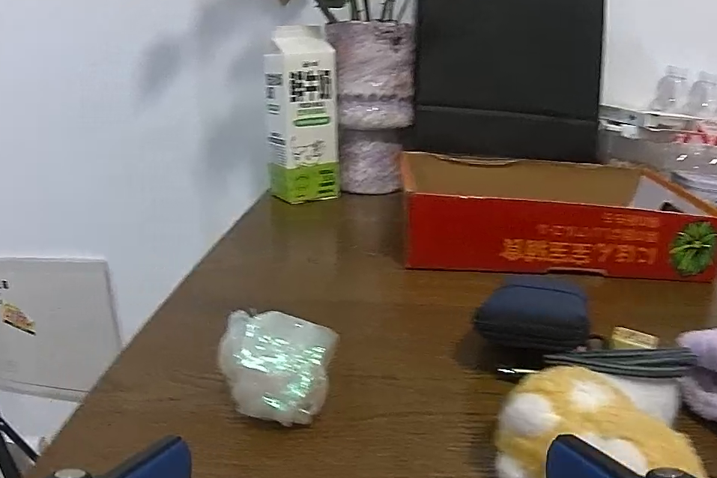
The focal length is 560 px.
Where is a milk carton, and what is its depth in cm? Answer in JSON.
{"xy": [299, 68], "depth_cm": 65.0}
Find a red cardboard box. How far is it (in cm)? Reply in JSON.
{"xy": [512, 216], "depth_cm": 47.7}
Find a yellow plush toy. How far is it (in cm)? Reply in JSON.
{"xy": [553, 403], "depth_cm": 22.7}
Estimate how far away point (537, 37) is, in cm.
65.9
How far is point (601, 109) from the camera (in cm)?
74.0
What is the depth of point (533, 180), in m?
0.683
